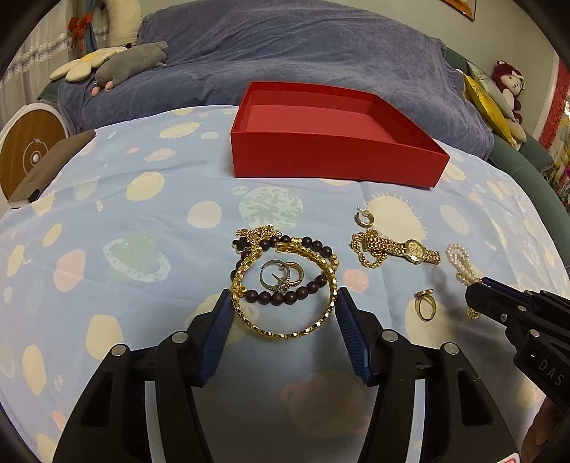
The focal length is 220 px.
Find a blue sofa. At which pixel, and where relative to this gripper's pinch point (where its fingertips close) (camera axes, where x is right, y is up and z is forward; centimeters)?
(285, 53), offset (-0.5, 93.7, 66.2)

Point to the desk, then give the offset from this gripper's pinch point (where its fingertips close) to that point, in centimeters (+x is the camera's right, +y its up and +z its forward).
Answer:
[141, 228], offset (-12.1, 4.4, 2.7)

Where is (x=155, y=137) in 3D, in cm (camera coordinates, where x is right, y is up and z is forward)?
(-19.4, 15.1, 26.0)

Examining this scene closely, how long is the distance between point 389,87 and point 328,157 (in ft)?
2.813

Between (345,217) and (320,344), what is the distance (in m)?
0.110

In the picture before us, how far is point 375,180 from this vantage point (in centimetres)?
21.9

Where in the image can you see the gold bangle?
(285, 306)

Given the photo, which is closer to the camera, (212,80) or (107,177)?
(107,177)

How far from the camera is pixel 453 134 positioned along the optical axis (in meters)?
0.703

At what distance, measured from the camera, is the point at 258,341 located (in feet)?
0.382

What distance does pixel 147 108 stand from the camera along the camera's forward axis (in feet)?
2.064

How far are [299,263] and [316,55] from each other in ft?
3.729

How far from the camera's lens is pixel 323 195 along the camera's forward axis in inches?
7.87

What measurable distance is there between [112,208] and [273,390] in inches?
8.34

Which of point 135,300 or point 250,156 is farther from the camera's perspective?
point 250,156

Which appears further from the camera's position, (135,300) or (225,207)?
(225,207)

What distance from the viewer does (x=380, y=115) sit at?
13.12 inches

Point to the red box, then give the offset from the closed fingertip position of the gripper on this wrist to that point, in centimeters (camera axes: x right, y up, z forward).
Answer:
(332, 156), offset (4.3, 11.2, 6.4)

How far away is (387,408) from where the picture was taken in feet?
0.141

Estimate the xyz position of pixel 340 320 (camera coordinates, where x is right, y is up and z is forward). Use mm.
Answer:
(28, -42, 107)

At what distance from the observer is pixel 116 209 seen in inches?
6.61
